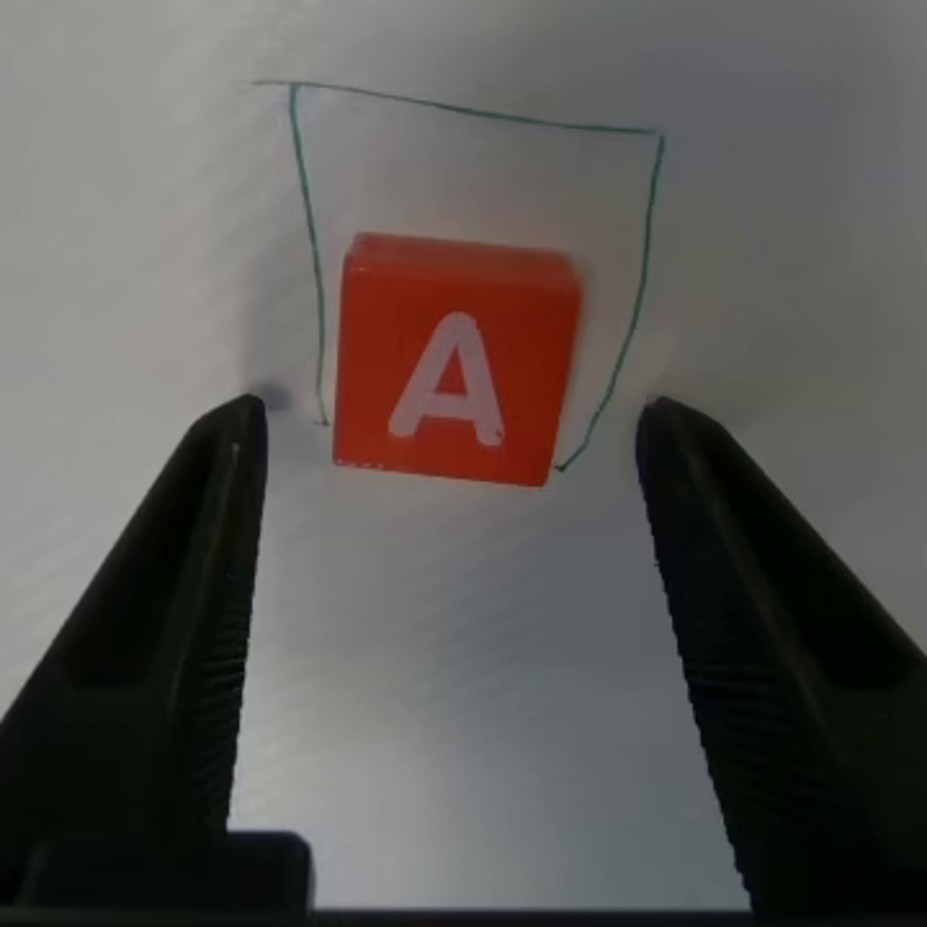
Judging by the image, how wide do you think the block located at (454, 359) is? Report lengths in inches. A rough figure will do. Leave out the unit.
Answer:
1
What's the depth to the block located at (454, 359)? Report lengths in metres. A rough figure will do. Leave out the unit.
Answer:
0.10
